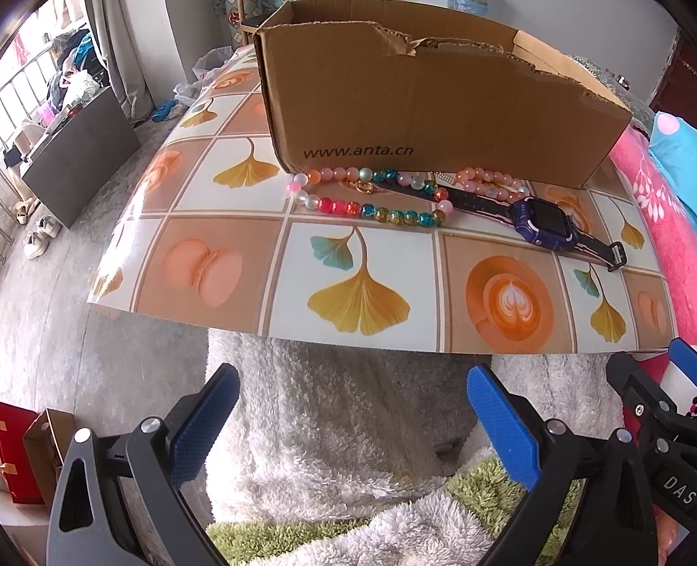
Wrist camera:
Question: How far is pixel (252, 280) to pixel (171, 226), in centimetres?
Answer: 9.6 centimetres.

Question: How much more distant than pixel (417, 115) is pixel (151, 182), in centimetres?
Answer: 5.1 centimetres.

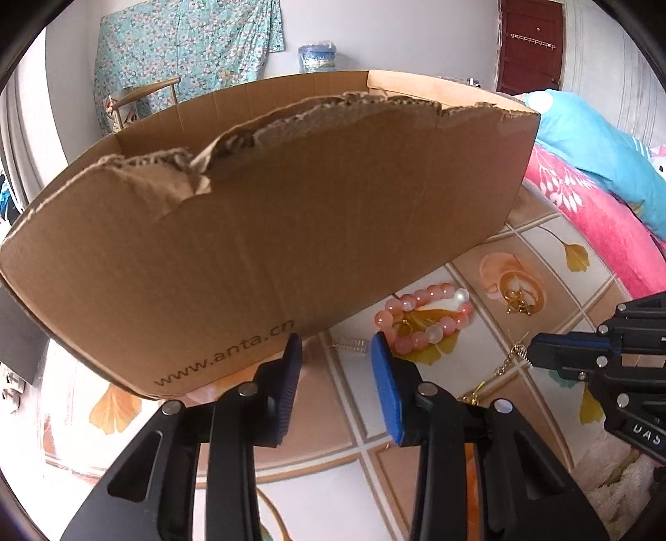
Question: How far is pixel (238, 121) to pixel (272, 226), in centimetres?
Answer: 21.9 centimetres.

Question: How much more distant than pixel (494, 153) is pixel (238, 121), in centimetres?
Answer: 12.0 centimetres.

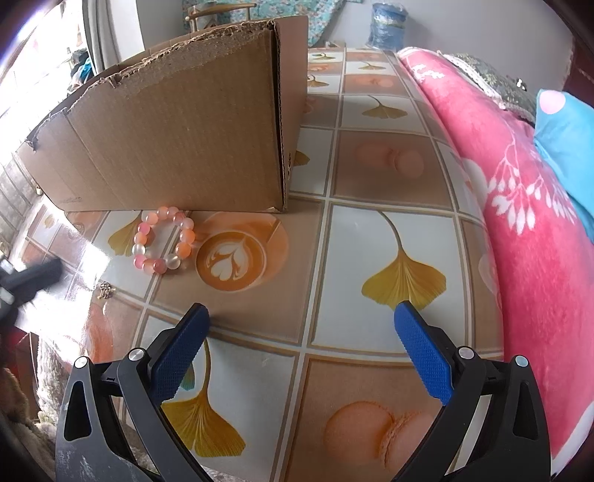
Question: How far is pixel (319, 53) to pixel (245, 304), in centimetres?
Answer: 56.1 centimetres.

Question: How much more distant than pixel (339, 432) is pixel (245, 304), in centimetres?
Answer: 3.5 centimetres.

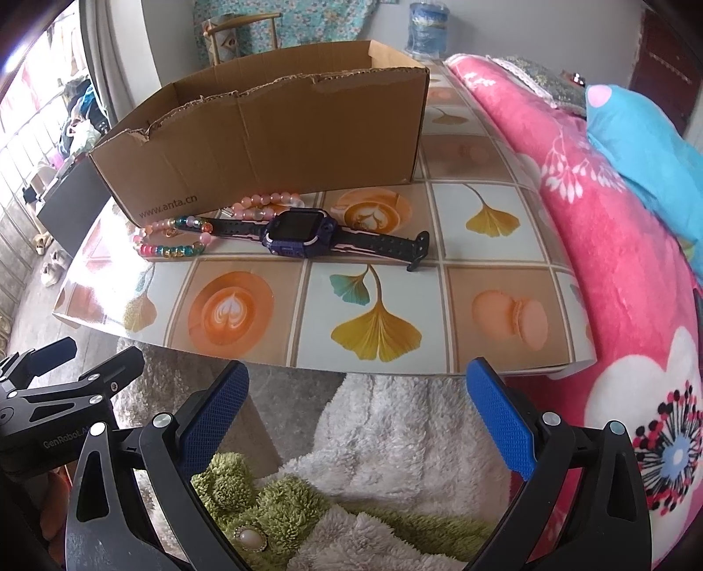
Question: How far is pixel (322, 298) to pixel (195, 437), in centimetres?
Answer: 12.6 centimetres.

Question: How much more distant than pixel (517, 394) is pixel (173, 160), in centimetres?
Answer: 8.9 centimetres.

